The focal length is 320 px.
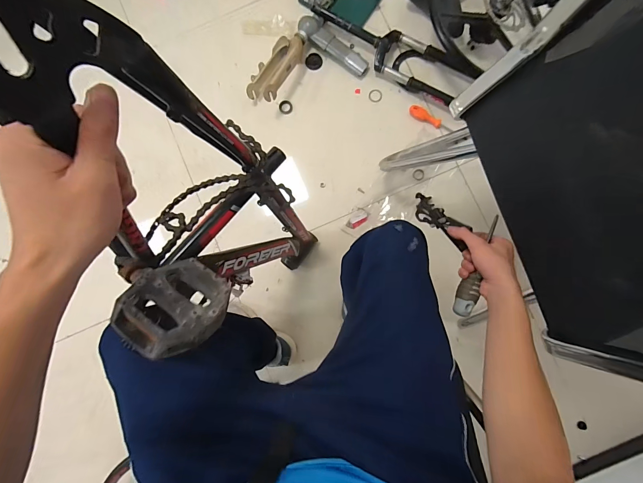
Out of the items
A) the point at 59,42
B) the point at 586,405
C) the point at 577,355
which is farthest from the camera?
the point at 586,405

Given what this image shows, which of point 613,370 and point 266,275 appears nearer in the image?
point 613,370

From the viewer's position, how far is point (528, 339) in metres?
0.395

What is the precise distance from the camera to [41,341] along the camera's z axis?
215 mm

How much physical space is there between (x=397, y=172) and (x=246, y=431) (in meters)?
0.810

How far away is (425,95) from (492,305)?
0.777 metres

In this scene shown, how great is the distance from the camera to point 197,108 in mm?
285

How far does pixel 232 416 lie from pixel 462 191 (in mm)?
884

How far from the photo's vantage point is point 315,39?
101.2 cm

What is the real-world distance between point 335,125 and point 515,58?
66.0 cm

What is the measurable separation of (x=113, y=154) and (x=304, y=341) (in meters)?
0.855

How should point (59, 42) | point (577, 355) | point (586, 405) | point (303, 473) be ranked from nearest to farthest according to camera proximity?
point (59, 42)
point (303, 473)
point (577, 355)
point (586, 405)

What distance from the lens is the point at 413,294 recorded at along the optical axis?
0.472 m

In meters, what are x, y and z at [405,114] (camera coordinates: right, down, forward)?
(0.269, -0.407, 1.014)

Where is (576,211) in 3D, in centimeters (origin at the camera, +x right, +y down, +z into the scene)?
(36.7, -4.3, 45.4)

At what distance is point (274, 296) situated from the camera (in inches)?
38.85

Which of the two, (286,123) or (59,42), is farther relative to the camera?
(286,123)

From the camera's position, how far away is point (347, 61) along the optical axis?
1.009 m

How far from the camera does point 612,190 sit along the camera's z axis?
16.65 inches

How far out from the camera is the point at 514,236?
0.556m

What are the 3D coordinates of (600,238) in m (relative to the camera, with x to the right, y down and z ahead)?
(0.381, -0.004, 0.432)

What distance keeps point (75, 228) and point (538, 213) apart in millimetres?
587

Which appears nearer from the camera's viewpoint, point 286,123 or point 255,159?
point 255,159
